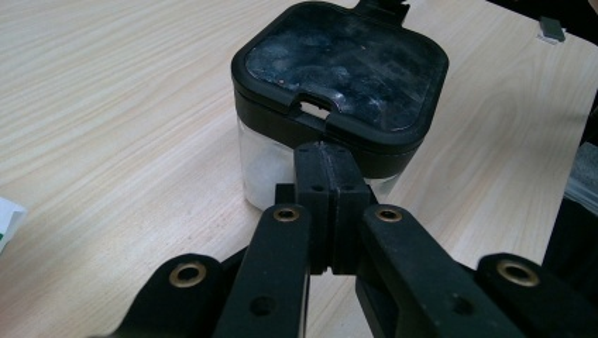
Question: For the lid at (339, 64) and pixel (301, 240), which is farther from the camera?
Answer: the lid at (339, 64)

